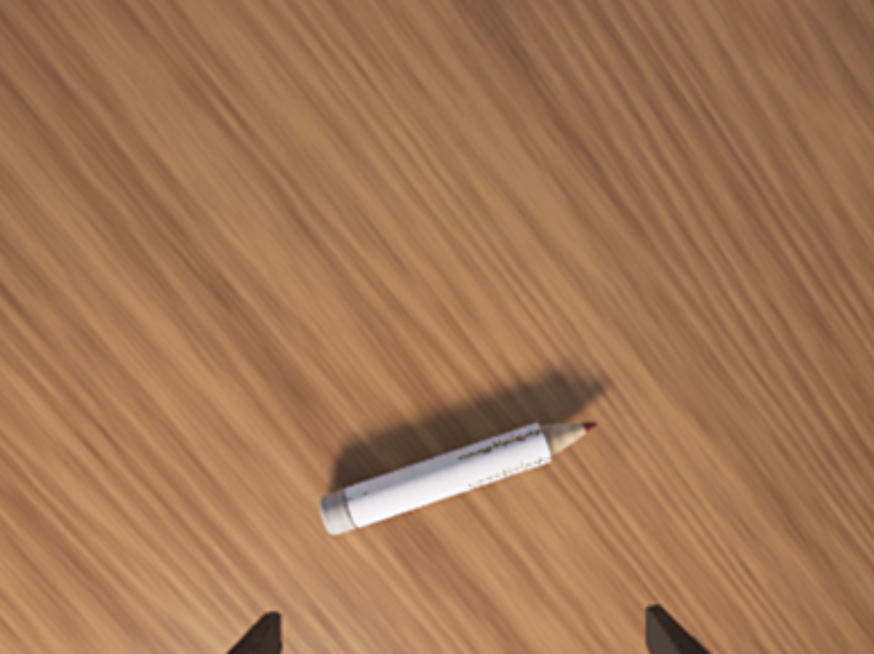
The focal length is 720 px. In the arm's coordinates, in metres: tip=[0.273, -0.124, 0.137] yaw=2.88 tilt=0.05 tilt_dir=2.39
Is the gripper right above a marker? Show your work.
Marker: pixel (447, 474)
Spot straight below the gripper: (453, 534)
Error right in the image ≈ -0.002 m
Error up in the image ≈ 0.021 m
Image right, in the arm's axes = (cos(yaw), sin(yaw)) = (cos(2.88), sin(2.88)) = (-0.966, 0.259)
Image up, in the arm's axes = (-sin(yaw), cos(yaw)) = (-0.259, -0.966)
Move = error right · image right + error up · image up = -0.002 · (-0.966, 0.259) + 0.021 · (-0.259, -0.966) = (-0.004, -0.021) m
Target = tip + move = (0.273, -0.124) + (-0.004, -0.021) = (0.269, -0.145) m
Distance to move = √((-0.004)² + (-0.021)²) = 0.021 m
Lined up (within 0.02 m)? 0.021 ≥ 0.02, so no
